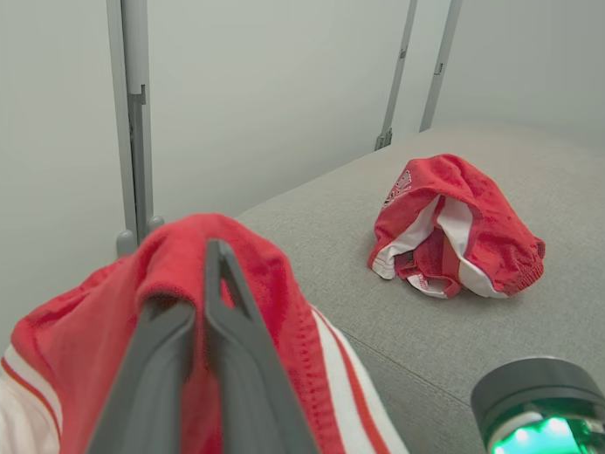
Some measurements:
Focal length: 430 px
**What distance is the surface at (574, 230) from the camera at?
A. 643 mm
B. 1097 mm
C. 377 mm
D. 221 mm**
A. 643 mm

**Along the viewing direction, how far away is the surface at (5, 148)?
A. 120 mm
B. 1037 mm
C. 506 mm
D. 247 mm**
C. 506 mm

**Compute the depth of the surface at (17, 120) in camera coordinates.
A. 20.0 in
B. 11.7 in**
A. 20.0 in

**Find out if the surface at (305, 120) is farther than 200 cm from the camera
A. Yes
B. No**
B. No

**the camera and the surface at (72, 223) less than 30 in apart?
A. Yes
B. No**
A. Yes

